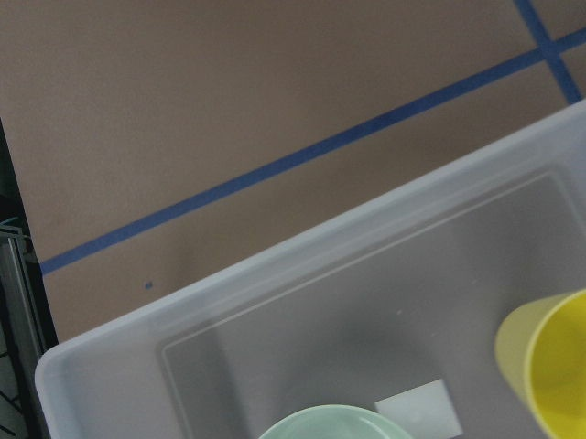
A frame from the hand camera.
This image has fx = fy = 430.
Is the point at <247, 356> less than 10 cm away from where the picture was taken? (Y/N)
N

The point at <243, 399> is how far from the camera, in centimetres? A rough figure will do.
29 cm

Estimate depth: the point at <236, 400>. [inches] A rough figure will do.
11 in

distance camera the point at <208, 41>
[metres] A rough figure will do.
0.33 m

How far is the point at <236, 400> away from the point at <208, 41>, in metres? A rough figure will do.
0.26 m

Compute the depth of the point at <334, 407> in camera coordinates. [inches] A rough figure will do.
11 in

